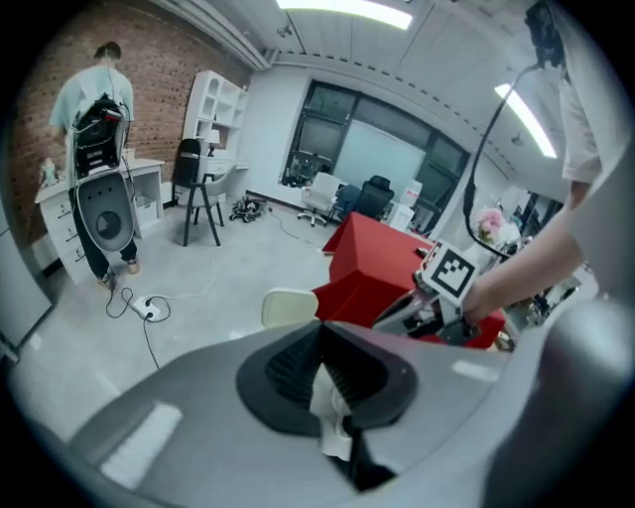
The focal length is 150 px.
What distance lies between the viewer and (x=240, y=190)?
2.54m

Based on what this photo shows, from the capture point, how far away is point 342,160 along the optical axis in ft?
8.92

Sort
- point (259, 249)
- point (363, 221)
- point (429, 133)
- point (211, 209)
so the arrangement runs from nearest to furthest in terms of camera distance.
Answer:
point (363, 221) → point (259, 249) → point (211, 209) → point (429, 133)

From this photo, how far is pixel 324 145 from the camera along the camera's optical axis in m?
2.67

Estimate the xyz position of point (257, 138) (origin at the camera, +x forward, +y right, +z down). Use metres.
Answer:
(2.305, -1.135, -2.048)

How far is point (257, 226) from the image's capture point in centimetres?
192.9

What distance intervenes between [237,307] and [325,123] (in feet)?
10.88

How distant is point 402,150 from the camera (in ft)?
8.10

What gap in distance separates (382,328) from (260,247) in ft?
5.13

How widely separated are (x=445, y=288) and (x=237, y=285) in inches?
49.35

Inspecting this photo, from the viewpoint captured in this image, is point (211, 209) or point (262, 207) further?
point (262, 207)

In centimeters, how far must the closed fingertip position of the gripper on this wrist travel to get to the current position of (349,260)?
37.1

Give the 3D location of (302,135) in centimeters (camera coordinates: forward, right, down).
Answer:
(261.5, -33.3, -230.0)

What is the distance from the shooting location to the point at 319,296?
46.3 cm

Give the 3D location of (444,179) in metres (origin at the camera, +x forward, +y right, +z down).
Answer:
(2.545, 2.787, -1.530)

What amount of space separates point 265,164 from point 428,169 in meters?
3.33

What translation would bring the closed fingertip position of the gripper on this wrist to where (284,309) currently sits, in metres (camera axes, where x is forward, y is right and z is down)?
(0.380, -0.126, 0.157)

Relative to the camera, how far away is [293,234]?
80.81 inches

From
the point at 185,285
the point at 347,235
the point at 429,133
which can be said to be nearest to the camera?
the point at 347,235

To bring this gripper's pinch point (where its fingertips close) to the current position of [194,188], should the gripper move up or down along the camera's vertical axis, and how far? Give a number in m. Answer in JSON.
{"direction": "up", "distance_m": 0.544}

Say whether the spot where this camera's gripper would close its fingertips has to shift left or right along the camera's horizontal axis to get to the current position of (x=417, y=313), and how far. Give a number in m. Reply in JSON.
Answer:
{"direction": "right", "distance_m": 0.141}

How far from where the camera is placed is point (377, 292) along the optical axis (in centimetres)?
35.7

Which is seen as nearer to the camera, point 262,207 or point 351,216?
point 351,216

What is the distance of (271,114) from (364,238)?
3020 millimetres

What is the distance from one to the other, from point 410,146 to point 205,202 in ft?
11.61

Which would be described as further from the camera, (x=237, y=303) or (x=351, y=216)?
(x=237, y=303)

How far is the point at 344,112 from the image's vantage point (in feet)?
7.51
